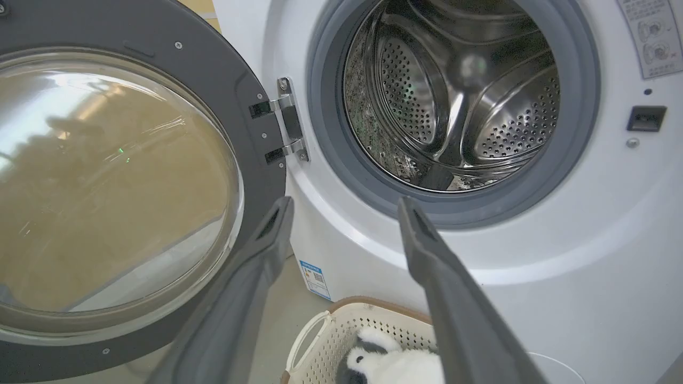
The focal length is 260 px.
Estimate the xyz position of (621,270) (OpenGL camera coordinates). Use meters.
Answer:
(0.288, -0.081, -0.252)

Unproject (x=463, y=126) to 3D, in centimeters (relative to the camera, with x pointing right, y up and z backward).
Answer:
(30.6, 15.9, -64.5)

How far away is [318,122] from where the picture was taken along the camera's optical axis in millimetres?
408

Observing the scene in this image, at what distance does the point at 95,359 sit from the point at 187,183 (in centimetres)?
25.1

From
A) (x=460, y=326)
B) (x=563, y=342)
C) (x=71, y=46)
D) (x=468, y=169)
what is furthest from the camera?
(x=468, y=169)

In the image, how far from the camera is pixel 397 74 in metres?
0.690

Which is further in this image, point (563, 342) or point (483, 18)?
point (483, 18)

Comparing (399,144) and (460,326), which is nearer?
(460,326)

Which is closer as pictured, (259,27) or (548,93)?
(259,27)

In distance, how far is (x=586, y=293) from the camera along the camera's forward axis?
0.284 meters

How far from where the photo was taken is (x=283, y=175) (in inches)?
17.24

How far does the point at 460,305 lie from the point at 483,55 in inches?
25.57

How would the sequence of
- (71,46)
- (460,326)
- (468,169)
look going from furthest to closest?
(468,169)
(71,46)
(460,326)

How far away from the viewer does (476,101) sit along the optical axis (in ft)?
1.975

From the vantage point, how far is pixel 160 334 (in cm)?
35.5

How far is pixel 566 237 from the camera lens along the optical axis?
285mm

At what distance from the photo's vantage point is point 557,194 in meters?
0.272

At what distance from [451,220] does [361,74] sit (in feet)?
1.632

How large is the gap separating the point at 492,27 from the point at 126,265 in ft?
2.454

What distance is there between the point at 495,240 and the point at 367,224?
198 millimetres

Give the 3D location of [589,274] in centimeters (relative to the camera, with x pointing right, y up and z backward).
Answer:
(27.3, -9.2, -27.3)

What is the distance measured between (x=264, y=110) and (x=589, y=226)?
426 millimetres

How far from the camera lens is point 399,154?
72.8cm
